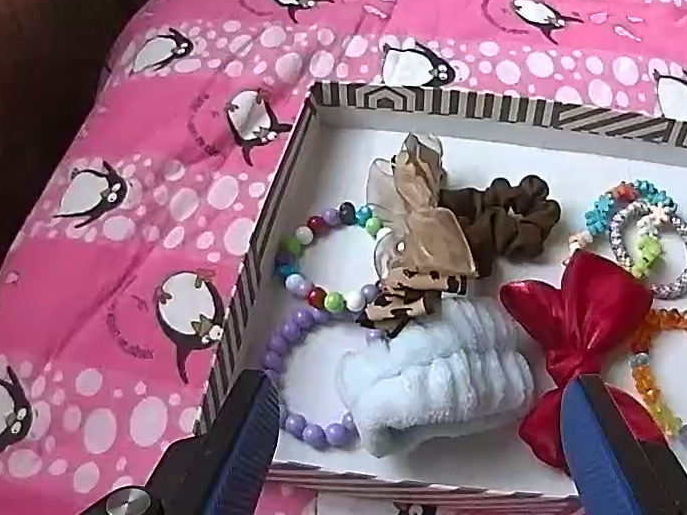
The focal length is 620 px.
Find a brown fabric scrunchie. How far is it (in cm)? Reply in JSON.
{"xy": [505, 217], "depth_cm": 30.9}
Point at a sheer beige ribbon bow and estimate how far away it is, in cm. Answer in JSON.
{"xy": [420, 212], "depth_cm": 27.8}
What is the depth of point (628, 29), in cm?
43.1
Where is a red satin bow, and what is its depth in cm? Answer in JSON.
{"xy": [580, 327], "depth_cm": 27.3}
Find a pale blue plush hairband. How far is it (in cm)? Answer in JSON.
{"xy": [440, 382], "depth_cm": 22.0}
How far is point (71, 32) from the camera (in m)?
0.514
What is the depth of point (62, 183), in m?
0.335
